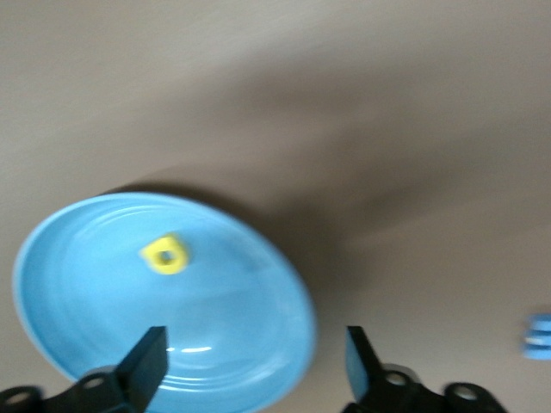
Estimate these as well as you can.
### Looking at this photo, is the blue plate at (87, 301) farther from the camera than the point at (352, 179)? Reply YES or NO.
YES

### Which one's further back, the point at (142, 172) or the point at (500, 27)? Answer in a sentence.
The point at (142, 172), it's more distant.

### Given the point at (69, 111) and the point at (170, 357), return the one closer to the camera. Tell me briefly.
Closer: the point at (69, 111)

### What distance separates the point at (429, 225) from the camera? Roughly is fine. Tell me briefly.
Depth: 206 mm.

### Need depth of the point at (256, 230) from the camera. Roughly is fine. Tell me briefly.
Close to 213 mm.

